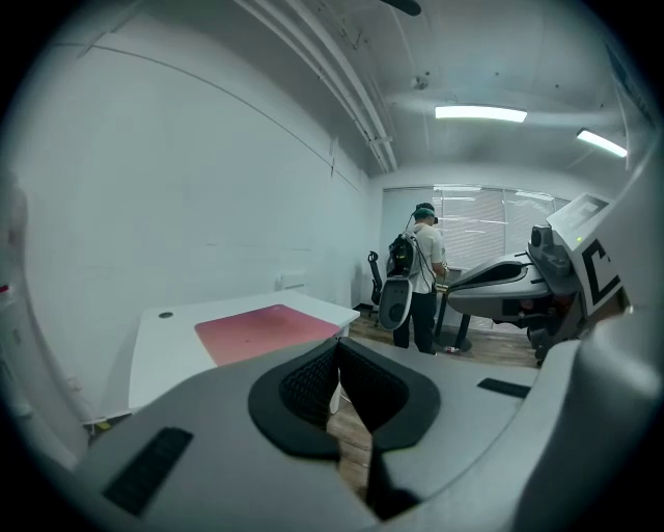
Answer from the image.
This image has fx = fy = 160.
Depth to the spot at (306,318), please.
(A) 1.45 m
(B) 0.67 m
B
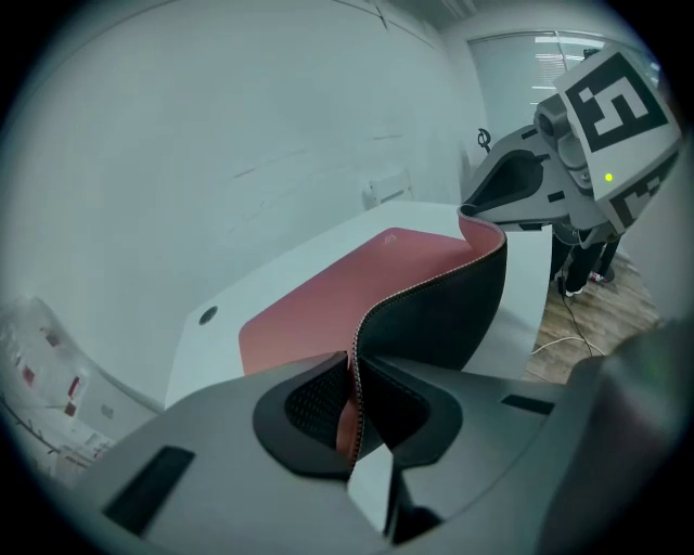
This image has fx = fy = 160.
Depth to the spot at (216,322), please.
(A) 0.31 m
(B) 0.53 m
A
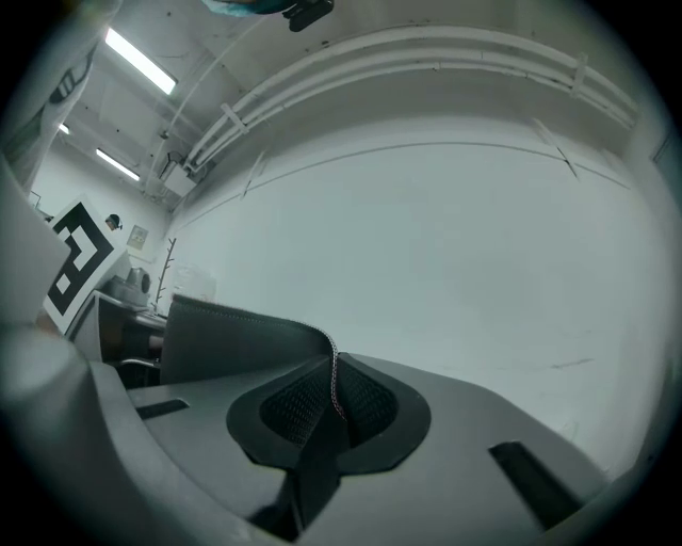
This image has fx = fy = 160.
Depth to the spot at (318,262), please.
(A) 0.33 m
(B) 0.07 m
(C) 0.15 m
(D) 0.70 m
D
